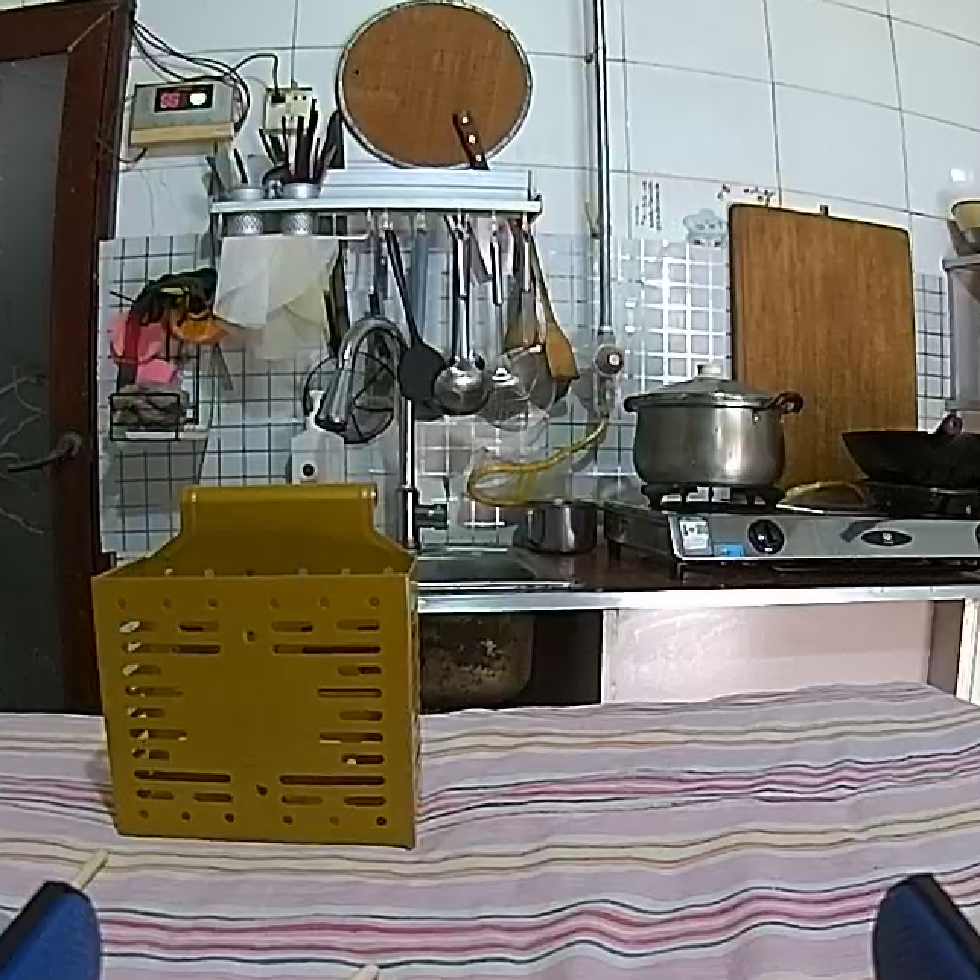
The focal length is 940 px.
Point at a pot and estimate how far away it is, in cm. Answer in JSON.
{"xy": [709, 429], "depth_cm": 137.9}
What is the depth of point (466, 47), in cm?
159.4
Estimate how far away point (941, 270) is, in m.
1.820
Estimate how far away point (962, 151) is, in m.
1.787
